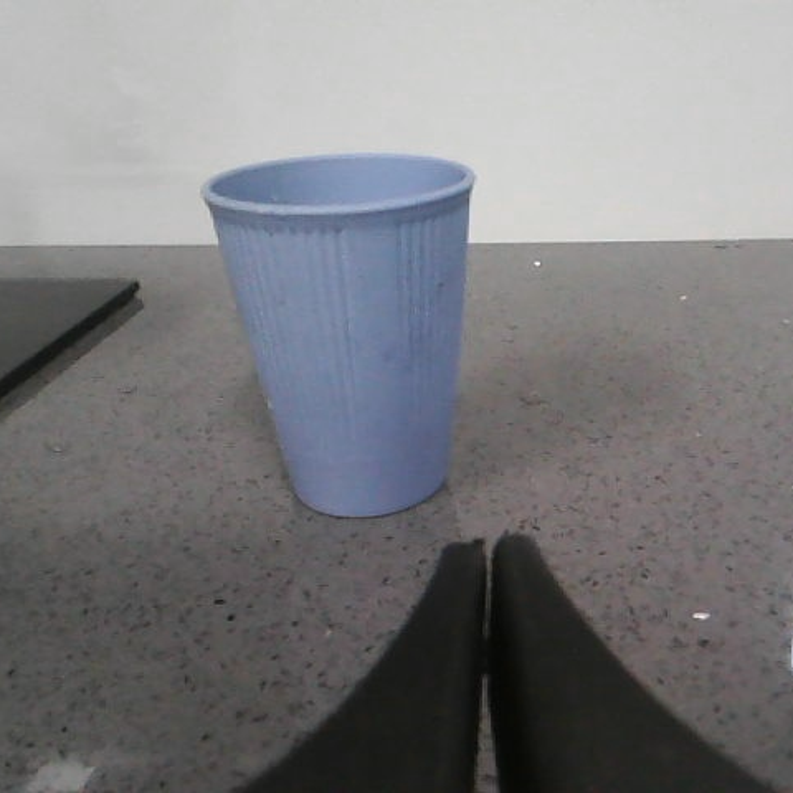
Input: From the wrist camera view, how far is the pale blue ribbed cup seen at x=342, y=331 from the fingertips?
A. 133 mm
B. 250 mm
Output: A. 133 mm
